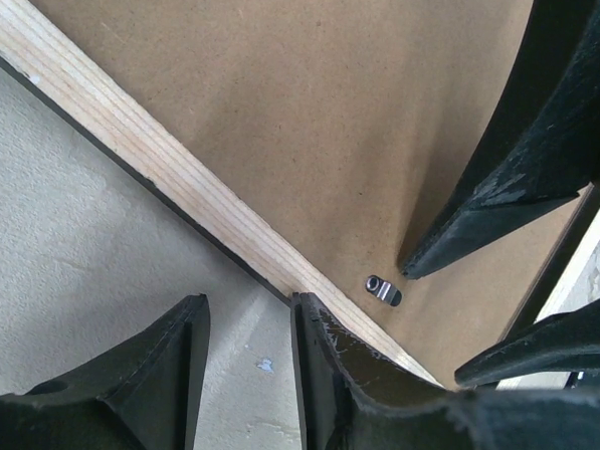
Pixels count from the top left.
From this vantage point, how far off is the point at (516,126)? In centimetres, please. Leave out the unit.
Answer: 13.2
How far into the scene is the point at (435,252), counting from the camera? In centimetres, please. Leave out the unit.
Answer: 16.9
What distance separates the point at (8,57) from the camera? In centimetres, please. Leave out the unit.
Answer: 10.1
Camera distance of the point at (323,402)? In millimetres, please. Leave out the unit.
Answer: 84
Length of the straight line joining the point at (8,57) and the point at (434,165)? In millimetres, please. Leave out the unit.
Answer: 158
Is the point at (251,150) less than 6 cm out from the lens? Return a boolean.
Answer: false
